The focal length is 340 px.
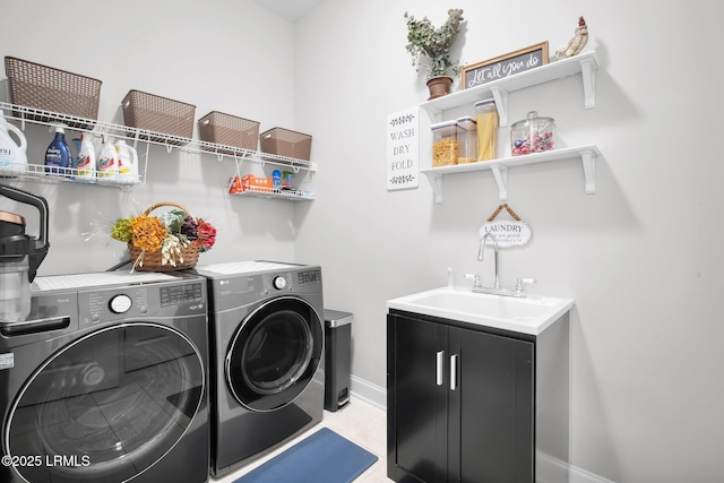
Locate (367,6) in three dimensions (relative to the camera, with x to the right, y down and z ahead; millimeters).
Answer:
(36, -1647, 2396)

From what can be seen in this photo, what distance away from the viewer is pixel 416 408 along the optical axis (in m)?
1.54

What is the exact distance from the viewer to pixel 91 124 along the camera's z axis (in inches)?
69.2

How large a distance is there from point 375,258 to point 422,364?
99 centimetres

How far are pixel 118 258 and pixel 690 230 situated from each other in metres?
2.80

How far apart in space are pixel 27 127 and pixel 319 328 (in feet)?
6.02

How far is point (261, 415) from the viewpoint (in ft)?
5.88

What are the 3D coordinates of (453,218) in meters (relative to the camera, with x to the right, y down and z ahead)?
(0.53, -0.13, 2.00)

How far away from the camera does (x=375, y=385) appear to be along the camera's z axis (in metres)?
2.40

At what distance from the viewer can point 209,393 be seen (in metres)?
1.63

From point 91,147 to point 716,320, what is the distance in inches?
111

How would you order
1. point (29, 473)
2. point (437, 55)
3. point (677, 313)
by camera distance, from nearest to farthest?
point (29, 473)
point (677, 313)
point (437, 55)

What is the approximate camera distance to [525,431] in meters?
1.22

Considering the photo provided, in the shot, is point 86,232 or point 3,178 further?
point 86,232

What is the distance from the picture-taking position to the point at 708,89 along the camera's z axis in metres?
1.30

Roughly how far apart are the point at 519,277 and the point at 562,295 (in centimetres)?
21

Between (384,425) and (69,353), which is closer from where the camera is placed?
(69,353)

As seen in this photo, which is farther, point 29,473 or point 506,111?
point 506,111

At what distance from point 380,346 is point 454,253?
2.82 ft

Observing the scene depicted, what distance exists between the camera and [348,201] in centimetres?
253

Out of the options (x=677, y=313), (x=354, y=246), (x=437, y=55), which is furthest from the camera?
(x=354, y=246)

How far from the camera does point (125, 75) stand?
202cm

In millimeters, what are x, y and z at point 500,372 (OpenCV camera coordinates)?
(521, 493, 1287)
